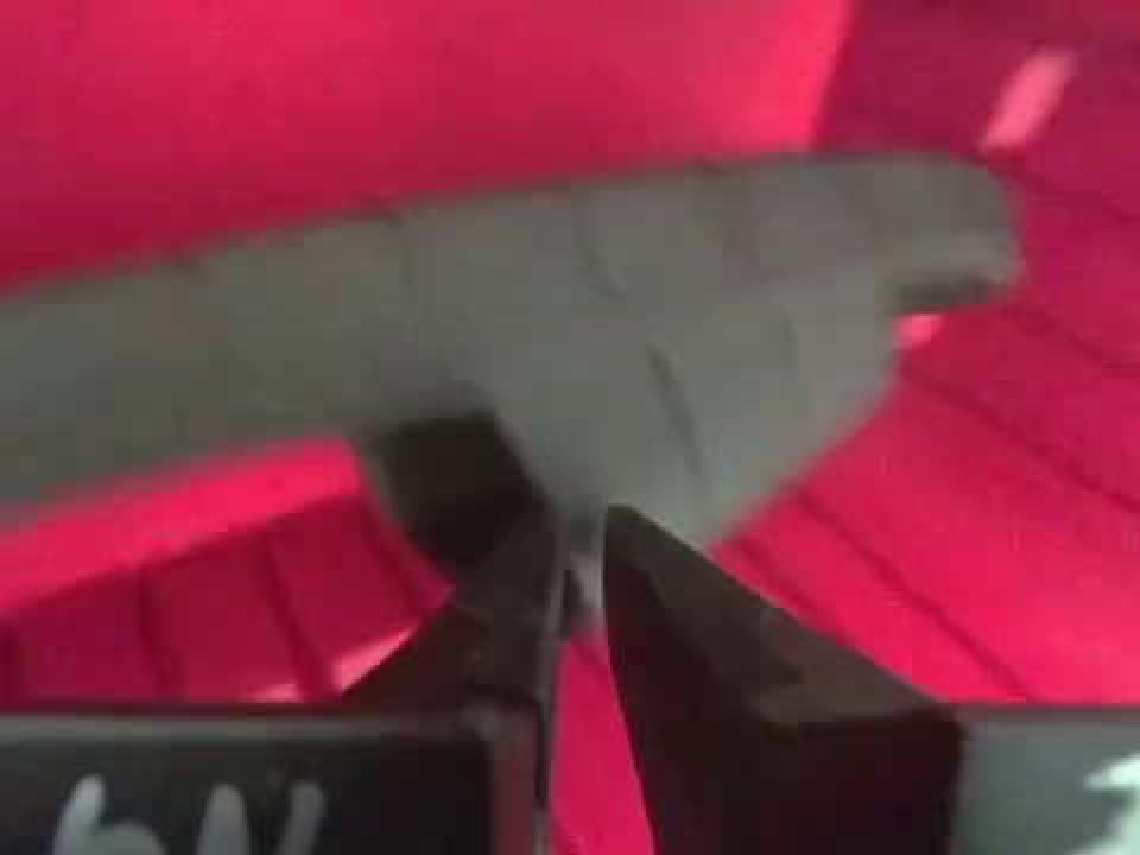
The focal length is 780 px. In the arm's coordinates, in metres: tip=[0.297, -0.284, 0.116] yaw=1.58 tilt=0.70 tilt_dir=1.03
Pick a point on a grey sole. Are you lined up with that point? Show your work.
Grey sole: pixel (445, 357)
Where the gripper would land if it went straight down: (487, 479)
Gap right in the picture ≈ 0.002 m
Gap up in the picture ≈ 0.014 m
Picture right, in the arm's axes = (cos(yaw), sin(yaw)) = (cos(1.58), sin(1.58)) = (-0.009, 1.000)
Picture up, in the arm's axes = (-sin(yaw), cos(yaw)) = (-1.000, -0.009)
Move = gap right × picture right + gap up × picture up = 0.002 × (-0.009, 1.000) + 0.014 × (-1.000, -0.009) = (-0.014, 0.002) m
New position = tip + move = (0.297, -0.284) + (-0.014, 0.002) = (0.283, -0.282) m
Distance to move = √((-0.014)² + 0.002²) = 0.014 m
Lined up (within 0.02 m)? 0.014 < 0.02, so yes
